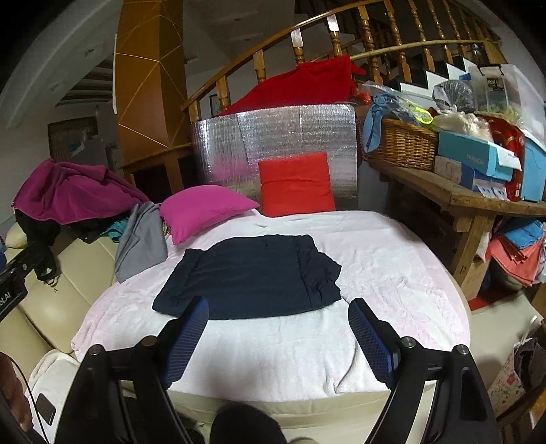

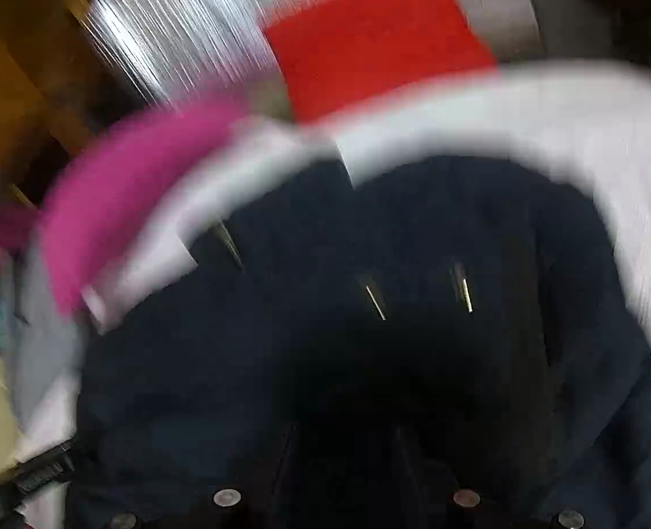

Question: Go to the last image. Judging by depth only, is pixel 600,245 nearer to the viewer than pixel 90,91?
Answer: Yes

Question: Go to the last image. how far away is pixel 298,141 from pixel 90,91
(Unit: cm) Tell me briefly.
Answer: Somewhere around 65.5 cm.

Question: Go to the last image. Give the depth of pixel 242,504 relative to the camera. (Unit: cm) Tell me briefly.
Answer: 6.8 cm.

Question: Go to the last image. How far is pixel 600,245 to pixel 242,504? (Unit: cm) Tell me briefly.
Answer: Close to 18.9 cm.

